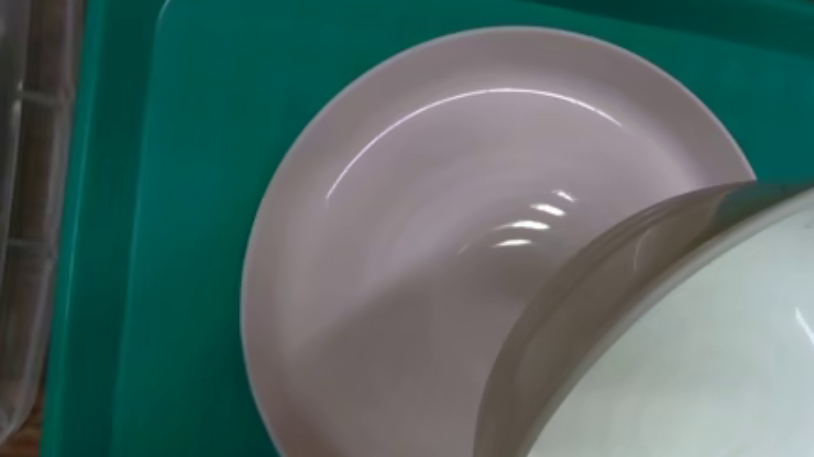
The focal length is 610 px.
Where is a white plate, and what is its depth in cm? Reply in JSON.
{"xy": [515, 133], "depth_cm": 21.7}
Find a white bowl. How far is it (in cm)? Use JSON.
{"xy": [784, 371], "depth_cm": 12.9}
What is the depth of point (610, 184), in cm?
22.3
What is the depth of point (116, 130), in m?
0.195
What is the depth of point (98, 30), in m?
0.189
